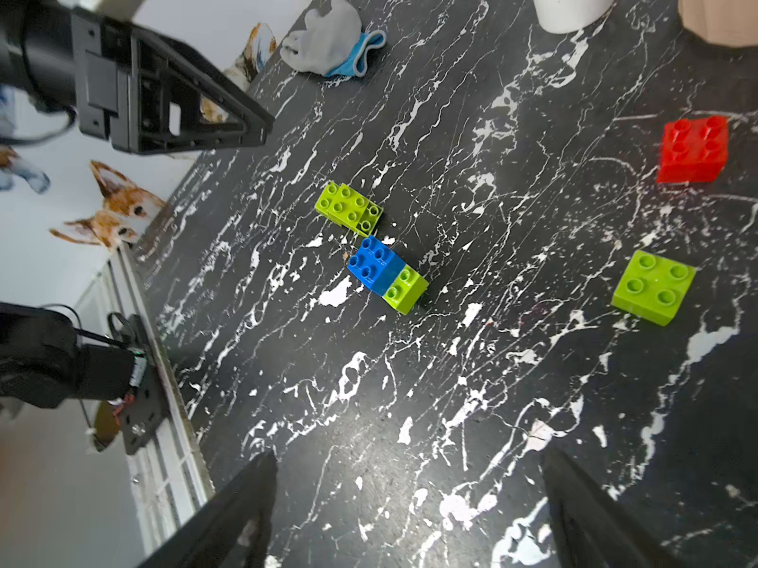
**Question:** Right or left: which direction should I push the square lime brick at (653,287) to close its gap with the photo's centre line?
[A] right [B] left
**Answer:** B

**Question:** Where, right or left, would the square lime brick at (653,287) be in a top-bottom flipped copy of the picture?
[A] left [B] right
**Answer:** B

